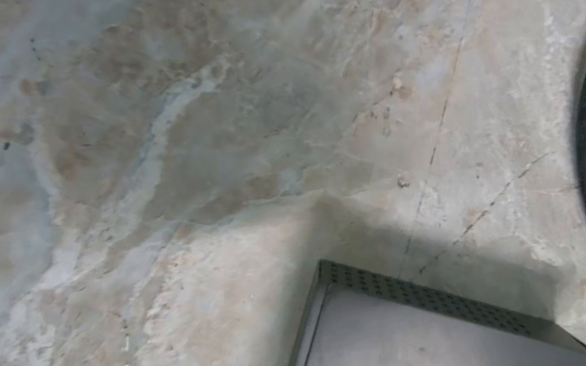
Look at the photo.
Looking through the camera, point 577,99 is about 129 mm away.
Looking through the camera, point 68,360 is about 157 mm away.
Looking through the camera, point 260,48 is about 139 mm away.
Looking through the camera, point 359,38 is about 136 mm away.
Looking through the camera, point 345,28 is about 136 mm away.
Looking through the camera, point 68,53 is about 146 mm away.
